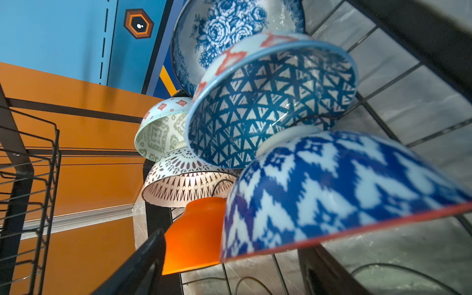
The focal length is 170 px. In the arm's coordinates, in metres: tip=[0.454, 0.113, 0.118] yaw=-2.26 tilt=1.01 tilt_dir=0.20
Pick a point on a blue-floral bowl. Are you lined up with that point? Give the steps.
Blue-floral bowl: at (213, 23)
Spot straight below the gripper: (311, 205)
Offset right in the picture: about -0.050 m
Offset up in the picture: about 0.166 m
Picture right, in the arm's axes = (cos(yaw), sin(yaw)) = (cos(-2.26), sin(-2.26)) = (-0.636, -0.772)
Picture up, in the arm's axes = (-sin(yaw), cos(yaw)) = (0.772, -0.636)
Move = offset right * picture right + offset up * picture up = -0.050 * (-0.636, -0.772) + 0.166 * (0.772, -0.636) = (0.160, -0.067) m
Goal = tip + move = (0.454, 0.113) + (0.160, -0.067) = (0.614, 0.046) m
Distance to move = sqrt(0.160^2 + (-0.067)^2) = 0.173 m
Lined up (within 0.02 m)? 0.173 >= 0.02, so no
